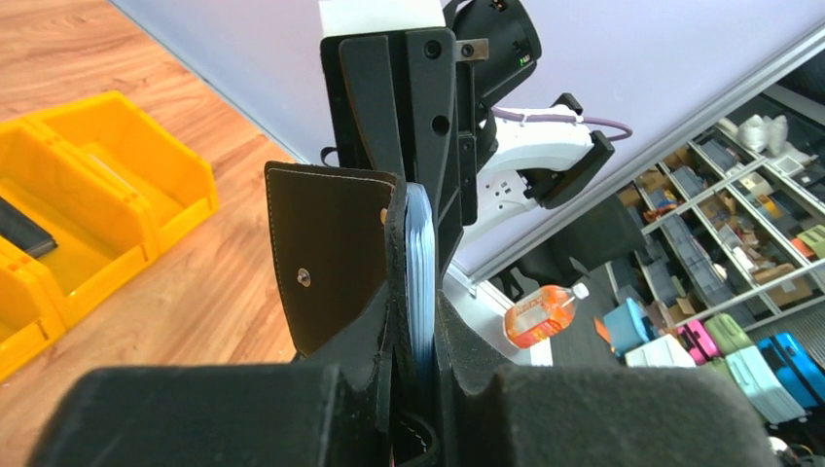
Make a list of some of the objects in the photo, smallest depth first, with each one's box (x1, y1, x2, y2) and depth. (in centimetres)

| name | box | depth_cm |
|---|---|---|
| yellow plastic bin | [0, 122, 159, 328] | 46.5 |
| yellow plastic bin | [27, 91, 219, 253] | 53.2 |
| orange drink bottle | [504, 283, 589, 348] | 90.4 |
| black office chair | [496, 196, 645, 301] | 251.7 |
| blue suitcase | [758, 333, 825, 409] | 318.1 |
| blue suitcase | [726, 346, 807, 425] | 335.3 |
| green suitcase | [704, 313, 754, 356] | 372.7 |
| cardboard box | [753, 264, 812, 306] | 376.6 |
| pink suitcase | [677, 320, 721, 365] | 391.2 |
| blue suitcase | [603, 298, 650, 356] | 396.1 |
| metal storage shelf | [635, 127, 825, 330] | 399.3 |
| cardboard box | [664, 293, 704, 328] | 424.5 |
| cardboard box | [699, 195, 738, 231] | 465.8 |
| cardboard box | [637, 168, 669, 194] | 575.1 |

